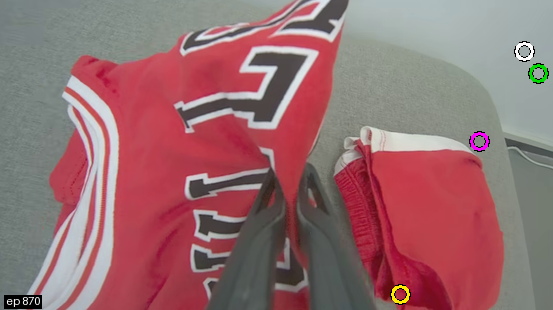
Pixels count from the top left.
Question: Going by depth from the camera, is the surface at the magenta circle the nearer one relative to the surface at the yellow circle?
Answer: No.

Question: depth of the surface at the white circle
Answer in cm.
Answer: 46.8

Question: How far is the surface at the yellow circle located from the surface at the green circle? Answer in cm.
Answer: 59.9

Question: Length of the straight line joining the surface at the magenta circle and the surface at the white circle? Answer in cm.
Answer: 30.2

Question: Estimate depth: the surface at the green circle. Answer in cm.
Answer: 50.6

